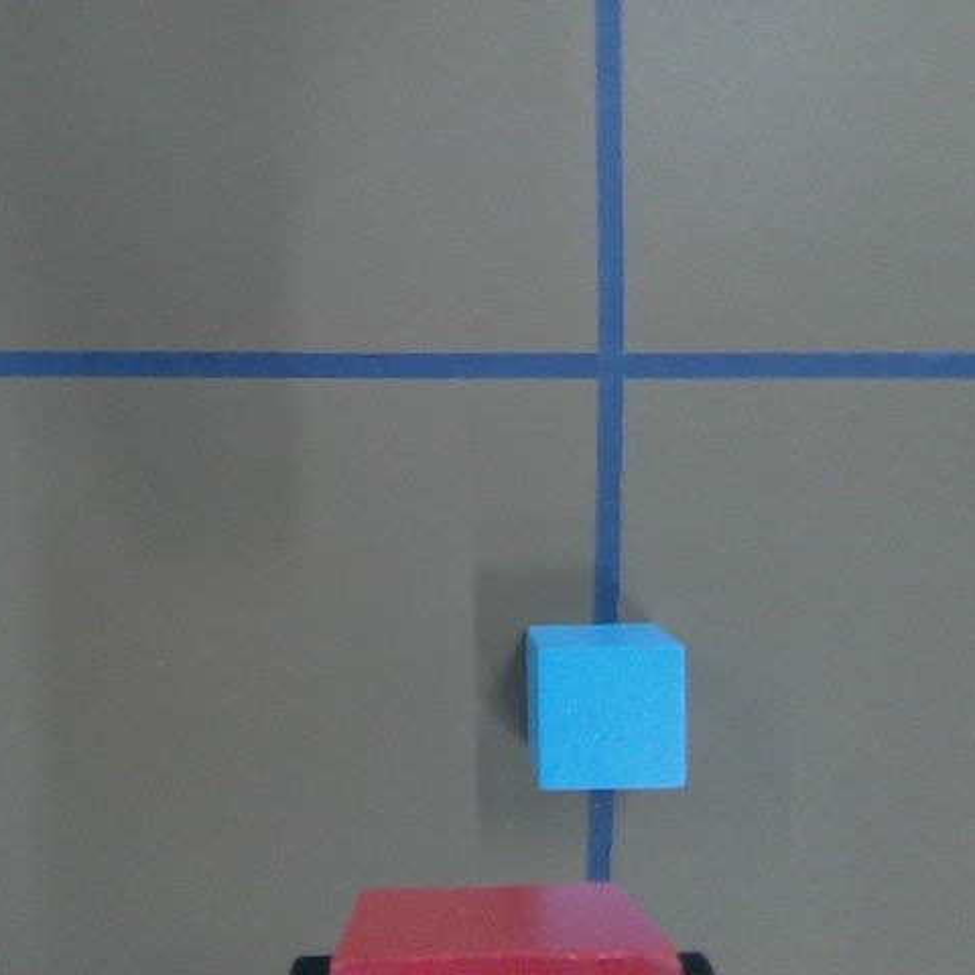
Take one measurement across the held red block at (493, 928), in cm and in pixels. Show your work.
Physical span ≈ 5.1 cm
Edge pixels: (346, 928), (657, 928)
Span in pixels = 657 - 346 = 311 px
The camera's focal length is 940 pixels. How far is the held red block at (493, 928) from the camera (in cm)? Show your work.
Distance = focal length · physical span / span in pixels = 940 · 5.1 / 311 = 15.4 cm
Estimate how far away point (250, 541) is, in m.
0.373
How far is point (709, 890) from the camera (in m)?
0.373
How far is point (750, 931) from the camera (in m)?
0.373
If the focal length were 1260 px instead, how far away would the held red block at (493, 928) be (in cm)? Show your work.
Distance = focal length · physical span / span in pixels = 1260 · 5.1 / 311 = 20.7 cm
